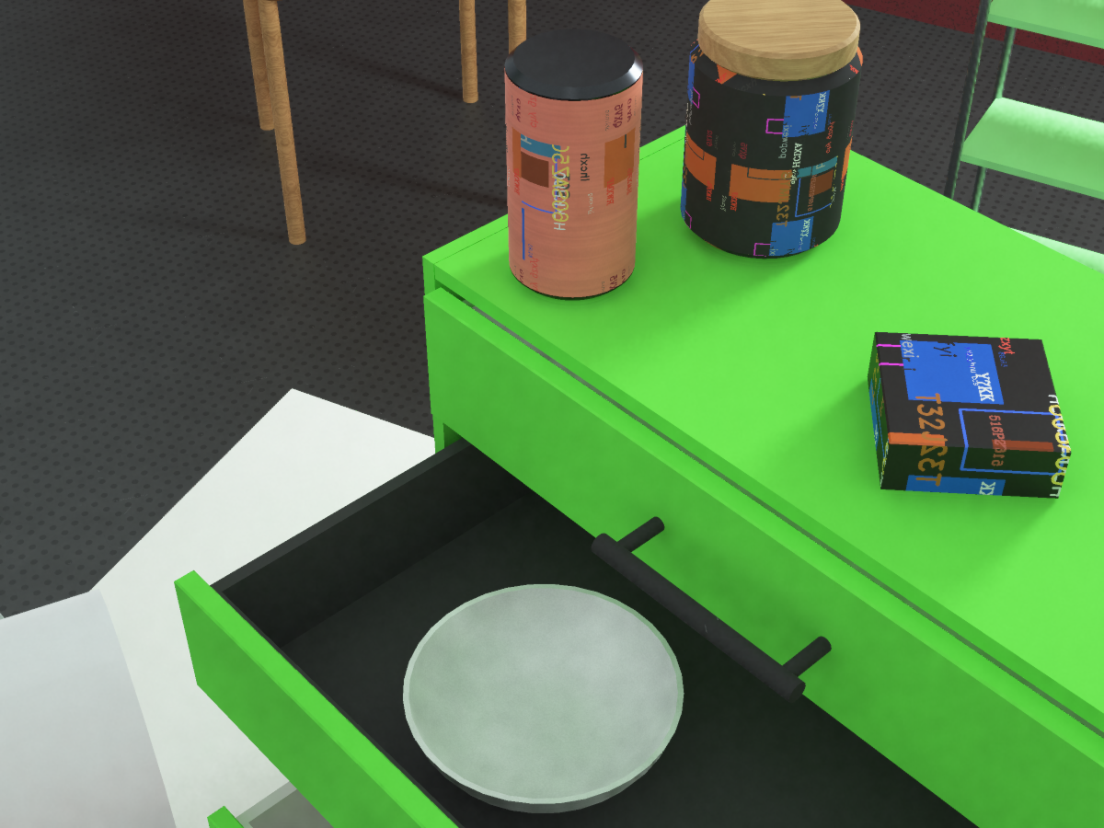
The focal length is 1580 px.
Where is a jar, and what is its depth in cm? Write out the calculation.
Position in the image: (769, 123)
Endpoints: (685, 122), (852, 132)
Apparent size = sqrt((852 - 685)^2 + (132 - 122)^2) = 167 px
Physical size: about 8.5 cm
Depth = focal length * physical size / apparent size = 1580 * 8.5 / 167 = 80.4 cm
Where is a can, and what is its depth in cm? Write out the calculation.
Position in the image: (572, 162)
Endpoints: (573, 28), (573, 300)
Apparent size = 300 - 28 = 272 px
Physical size: about 13.4 cm
Depth = focal length * physical size / apparent size = 1580 * 13.4 / 272 = 77.8 cm
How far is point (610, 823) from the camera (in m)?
0.789
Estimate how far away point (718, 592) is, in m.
0.746
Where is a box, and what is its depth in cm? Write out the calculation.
Position in the image: (966, 416)
Endpoints: (871, 410), (1062, 419)
Apparent size = sqrt((1062 - 871)^2 + (419 - 410)^2) = 191 px
Physical size: about 8.2 cm
Depth = focal length * physical size / apparent size = 1580 * 8.2 / 191 = 67.8 cm
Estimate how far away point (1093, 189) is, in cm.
198.0
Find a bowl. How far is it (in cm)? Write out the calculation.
Position in the image: (543, 697)
Endpoints: (403, 698), (683, 698)
Apparent size = 683 - 403 = 280 px
Physical size: about 14.1 cm
Depth = focal length * physical size / apparent size = 1580 * 14.1 / 280 = 79.6 cm
